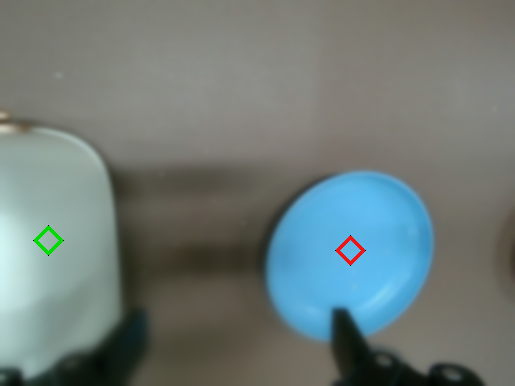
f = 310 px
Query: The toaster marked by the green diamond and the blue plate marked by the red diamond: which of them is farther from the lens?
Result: The blue plate
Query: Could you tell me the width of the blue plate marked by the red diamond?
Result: 7.9 inches
